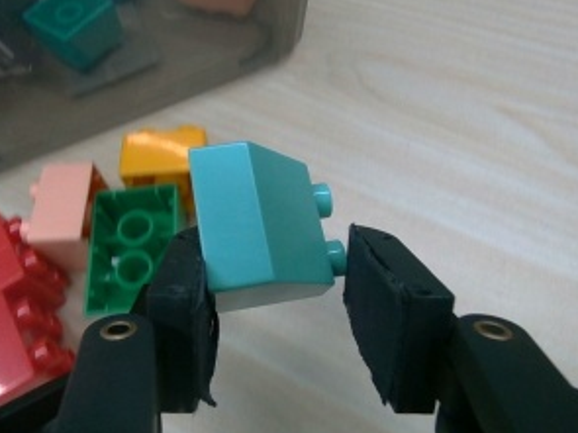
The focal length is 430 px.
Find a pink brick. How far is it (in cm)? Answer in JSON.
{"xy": [65, 202], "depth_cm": 15.1}
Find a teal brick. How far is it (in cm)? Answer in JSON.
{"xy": [261, 222], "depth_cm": 8.5}
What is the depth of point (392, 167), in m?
0.18
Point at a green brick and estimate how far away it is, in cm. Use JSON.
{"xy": [134, 245], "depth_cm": 15.2}
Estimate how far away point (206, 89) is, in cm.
20.4
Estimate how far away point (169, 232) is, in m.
0.16
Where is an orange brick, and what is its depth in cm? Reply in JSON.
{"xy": [157, 153], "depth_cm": 15.7}
